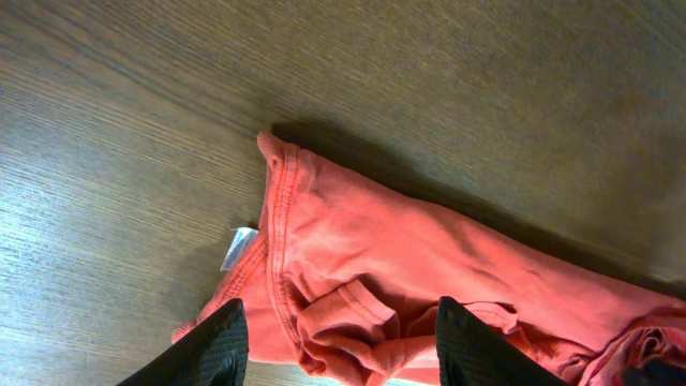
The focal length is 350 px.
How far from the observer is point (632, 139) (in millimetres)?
241

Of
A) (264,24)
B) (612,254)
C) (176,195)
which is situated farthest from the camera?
(612,254)

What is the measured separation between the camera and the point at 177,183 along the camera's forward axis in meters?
0.20

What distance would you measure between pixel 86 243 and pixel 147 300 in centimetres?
5.2

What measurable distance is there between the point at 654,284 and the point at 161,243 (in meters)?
0.39

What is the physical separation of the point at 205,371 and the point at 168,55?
167mm

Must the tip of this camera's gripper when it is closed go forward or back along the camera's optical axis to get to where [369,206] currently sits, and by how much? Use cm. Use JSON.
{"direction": "forward", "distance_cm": 10.6}

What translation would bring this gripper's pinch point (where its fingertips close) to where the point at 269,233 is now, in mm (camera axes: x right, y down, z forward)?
(-43, -11, 108)

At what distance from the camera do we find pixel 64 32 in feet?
0.56

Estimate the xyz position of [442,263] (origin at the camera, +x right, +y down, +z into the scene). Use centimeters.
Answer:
(6.3, 4.5, 22.5)

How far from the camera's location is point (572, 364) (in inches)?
11.59

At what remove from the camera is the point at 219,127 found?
0.20 metres

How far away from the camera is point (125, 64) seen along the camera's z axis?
0.585 ft

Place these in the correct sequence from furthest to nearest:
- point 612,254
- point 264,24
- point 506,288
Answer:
1. point 612,254
2. point 506,288
3. point 264,24

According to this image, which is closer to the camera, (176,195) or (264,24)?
(264,24)

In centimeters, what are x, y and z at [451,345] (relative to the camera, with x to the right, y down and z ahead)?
(2.6, 3.6, 8.2)

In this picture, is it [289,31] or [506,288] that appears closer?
[289,31]

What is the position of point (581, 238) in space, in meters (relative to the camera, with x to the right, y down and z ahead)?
(0.182, 0.035, 0.265)

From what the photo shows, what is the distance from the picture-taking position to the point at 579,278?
0.25 m

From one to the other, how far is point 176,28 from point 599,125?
26.8 centimetres

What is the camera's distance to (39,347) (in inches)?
9.02

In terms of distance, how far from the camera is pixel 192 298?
0.766 feet

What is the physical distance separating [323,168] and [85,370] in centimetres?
22.4

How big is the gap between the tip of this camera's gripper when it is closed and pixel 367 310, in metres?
0.14

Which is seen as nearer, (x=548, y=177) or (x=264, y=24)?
(x=264, y=24)

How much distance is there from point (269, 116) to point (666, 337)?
0.35 metres

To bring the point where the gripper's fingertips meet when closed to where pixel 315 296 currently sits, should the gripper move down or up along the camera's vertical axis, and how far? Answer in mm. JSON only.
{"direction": "down", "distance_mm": 35}
